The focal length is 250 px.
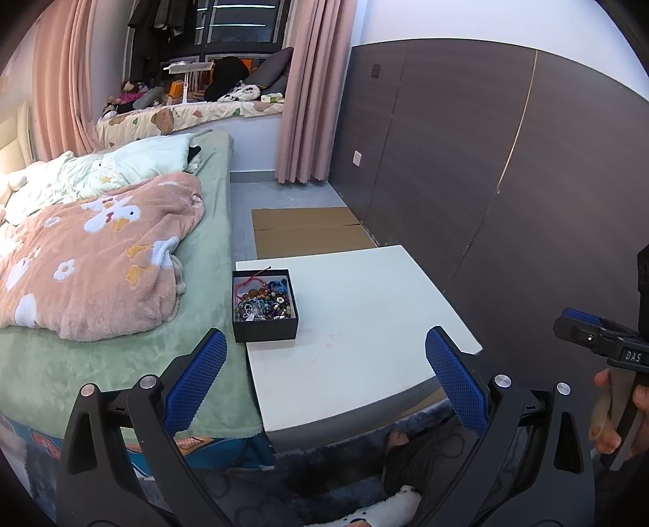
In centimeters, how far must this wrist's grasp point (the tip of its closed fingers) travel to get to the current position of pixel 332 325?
33.6

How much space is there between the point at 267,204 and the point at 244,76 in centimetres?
134.2

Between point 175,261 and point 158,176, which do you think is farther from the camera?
point 158,176

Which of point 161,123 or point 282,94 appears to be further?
point 282,94

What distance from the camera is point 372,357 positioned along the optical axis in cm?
41.0

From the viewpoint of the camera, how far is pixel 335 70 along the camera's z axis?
1398mm

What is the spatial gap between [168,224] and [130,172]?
44.4 centimetres

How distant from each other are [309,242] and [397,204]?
52.5 centimetres

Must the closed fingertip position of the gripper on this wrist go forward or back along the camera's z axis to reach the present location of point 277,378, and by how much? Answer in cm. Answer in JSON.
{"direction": "forward", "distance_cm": 22.3}

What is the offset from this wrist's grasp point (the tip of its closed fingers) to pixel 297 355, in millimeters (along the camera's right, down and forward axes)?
(-46, 125, 263)

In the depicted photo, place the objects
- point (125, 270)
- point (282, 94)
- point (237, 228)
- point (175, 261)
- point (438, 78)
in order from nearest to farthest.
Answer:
1. point (125, 270)
2. point (175, 261)
3. point (438, 78)
4. point (237, 228)
5. point (282, 94)

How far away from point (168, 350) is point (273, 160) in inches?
71.09

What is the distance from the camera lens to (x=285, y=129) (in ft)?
5.189

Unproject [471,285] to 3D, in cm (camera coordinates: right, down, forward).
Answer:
(56.4, 10.0, 84.1)

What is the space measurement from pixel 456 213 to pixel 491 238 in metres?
0.195

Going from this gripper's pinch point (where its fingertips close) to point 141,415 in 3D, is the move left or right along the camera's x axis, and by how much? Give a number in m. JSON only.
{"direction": "left", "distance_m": 0.055}

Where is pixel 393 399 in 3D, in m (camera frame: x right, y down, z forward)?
(0.126, 0.257, 0.393)

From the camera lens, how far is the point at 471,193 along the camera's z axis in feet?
2.627

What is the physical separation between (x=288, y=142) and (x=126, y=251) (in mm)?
1501

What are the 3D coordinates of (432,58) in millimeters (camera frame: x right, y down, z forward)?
(498, -928, 789)

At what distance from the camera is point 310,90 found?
144.9 cm

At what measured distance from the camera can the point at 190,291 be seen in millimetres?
456

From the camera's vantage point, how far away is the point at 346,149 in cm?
172.1

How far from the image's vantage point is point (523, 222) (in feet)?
1.987

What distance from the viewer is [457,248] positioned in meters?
0.895

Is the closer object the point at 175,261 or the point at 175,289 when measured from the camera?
the point at 175,289

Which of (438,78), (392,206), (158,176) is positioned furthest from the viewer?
(392,206)
